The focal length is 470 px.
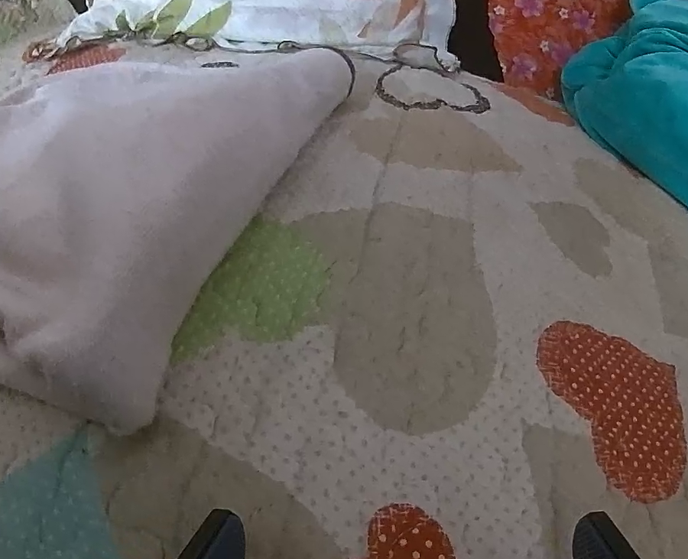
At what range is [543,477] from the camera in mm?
140

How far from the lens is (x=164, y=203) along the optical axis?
140 millimetres

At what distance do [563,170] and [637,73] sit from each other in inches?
5.03

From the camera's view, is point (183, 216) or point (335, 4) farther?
point (335, 4)

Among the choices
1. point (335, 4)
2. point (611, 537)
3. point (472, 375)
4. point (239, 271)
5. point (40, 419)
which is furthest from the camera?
point (335, 4)

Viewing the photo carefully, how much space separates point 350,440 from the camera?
5.54 inches

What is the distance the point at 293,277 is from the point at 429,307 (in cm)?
5.7

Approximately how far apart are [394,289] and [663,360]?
14.6cm

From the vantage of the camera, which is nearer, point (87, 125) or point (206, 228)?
point (206, 228)

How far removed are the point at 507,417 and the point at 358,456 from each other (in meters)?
0.059

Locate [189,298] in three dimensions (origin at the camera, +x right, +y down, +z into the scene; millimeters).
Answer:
(-54, 5, 160)

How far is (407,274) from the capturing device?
204mm

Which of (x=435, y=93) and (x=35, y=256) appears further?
(x=435, y=93)

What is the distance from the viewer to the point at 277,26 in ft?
1.370

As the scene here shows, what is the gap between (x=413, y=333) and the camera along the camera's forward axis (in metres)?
0.180

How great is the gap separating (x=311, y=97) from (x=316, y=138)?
0.094 ft

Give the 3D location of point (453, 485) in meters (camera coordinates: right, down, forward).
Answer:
(0.034, 0.064, 0.133)

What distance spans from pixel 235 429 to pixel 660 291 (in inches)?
9.99

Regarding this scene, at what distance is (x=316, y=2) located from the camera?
0.405 meters

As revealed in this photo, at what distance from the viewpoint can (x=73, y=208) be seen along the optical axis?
0.140 metres

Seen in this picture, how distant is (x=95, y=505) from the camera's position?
0.113 meters

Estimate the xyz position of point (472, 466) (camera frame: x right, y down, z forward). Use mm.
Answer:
(42, 60, 140)

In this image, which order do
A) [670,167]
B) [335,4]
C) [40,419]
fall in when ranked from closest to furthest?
[40,419]
[670,167]
[335,4]
